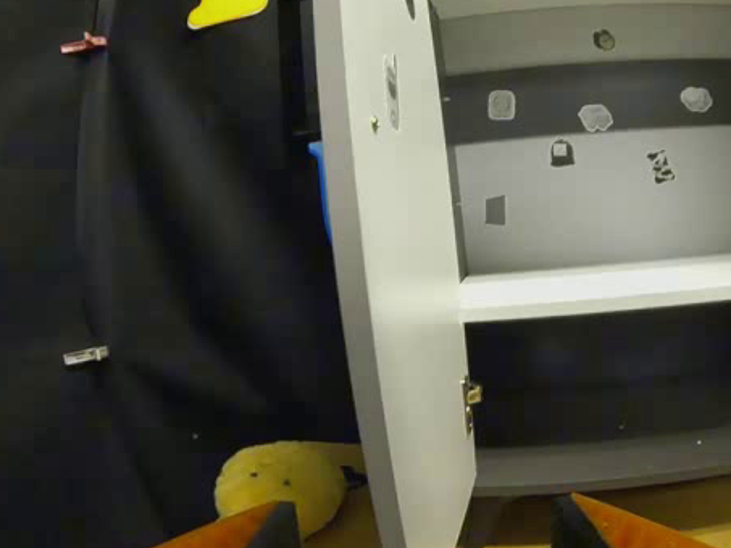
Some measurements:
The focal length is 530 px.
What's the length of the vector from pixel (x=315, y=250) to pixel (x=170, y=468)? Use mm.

About 602 millimeters.

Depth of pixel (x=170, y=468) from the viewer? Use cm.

It's roughly 95.8 centimeters from the lens.

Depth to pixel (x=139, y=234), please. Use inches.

I'd estimate 38.2 inches.

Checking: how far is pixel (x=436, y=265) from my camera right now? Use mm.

That's 382 millimeters.

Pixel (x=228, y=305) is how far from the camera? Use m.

Looks like 0.971 meters.

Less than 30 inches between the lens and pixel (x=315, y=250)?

nope

